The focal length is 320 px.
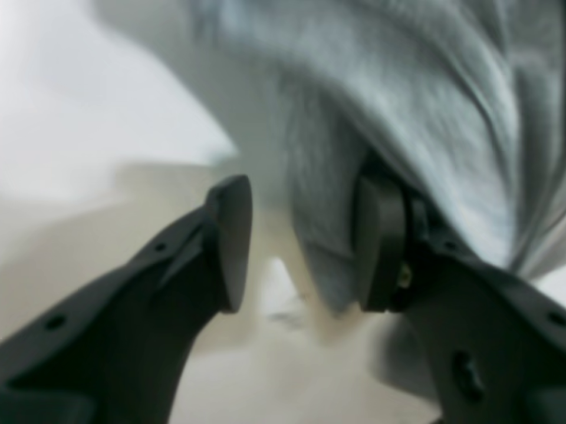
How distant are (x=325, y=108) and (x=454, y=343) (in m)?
0.07

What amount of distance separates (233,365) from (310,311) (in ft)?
0.13

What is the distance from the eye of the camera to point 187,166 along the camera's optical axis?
11.9 cm

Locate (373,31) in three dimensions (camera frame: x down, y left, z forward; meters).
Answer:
(-0.055, -0.028, 0.096)

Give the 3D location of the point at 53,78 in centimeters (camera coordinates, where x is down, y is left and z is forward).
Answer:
(-4.1, 7.0, 10.5)

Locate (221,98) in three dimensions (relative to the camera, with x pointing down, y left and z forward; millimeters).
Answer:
(-40, 21, 116)

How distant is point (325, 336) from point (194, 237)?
0.08 metres

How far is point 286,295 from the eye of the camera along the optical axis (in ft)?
0.44

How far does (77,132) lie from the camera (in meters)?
0.11

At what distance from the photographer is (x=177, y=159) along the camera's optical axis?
0.12 meters

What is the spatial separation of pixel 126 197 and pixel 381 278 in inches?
3.51

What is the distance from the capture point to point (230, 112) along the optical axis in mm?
117

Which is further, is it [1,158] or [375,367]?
[375,367]

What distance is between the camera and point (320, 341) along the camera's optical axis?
0.14m

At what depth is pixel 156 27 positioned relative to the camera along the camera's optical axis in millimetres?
109

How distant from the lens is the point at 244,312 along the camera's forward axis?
0.13 m

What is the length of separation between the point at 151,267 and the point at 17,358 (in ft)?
0.09

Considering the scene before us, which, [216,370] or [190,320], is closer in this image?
[190,320]

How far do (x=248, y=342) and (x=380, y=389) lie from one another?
0.237 feet

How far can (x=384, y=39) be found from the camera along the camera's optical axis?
3.79 inches

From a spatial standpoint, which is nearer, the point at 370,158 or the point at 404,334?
the point at 370,158
